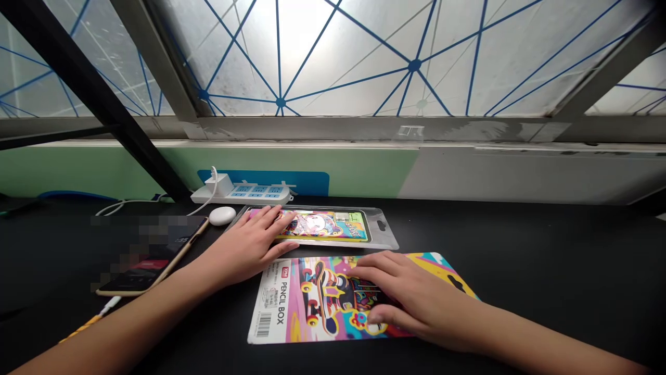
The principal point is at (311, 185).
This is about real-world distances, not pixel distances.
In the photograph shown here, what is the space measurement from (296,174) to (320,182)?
0.225 feet

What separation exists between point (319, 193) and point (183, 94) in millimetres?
423

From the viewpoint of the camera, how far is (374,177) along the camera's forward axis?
1.304 ft

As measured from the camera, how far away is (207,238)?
325 millimetres

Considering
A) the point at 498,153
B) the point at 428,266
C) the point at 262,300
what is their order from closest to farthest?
the point at 262,300 → the point at 428,266 → the point at 498,153

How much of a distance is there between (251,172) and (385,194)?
0.35 meters

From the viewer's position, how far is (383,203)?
16.56 inches

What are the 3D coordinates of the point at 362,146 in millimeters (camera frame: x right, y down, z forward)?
(113, -117, 366)

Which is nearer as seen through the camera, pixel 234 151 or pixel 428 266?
pixel 428 266

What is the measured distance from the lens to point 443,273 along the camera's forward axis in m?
0.24

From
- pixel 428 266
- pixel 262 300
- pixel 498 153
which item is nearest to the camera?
pixel 262 300

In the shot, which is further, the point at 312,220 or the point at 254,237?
the point at 312,220

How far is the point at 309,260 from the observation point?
26.5 centimetres

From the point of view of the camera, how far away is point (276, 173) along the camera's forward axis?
0.42 m

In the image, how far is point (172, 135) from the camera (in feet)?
1.52

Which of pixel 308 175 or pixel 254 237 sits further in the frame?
pixel 308 175

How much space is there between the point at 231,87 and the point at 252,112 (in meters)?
0.07

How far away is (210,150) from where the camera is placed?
39.5cm

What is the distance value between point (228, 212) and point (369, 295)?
309 millimetres

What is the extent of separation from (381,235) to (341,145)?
254 mm

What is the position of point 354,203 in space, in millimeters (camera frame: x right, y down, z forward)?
(114, 62, 434)

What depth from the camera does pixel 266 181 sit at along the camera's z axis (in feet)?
1.45

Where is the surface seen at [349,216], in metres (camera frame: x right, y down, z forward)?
(0.073, 0.079, 0.319)
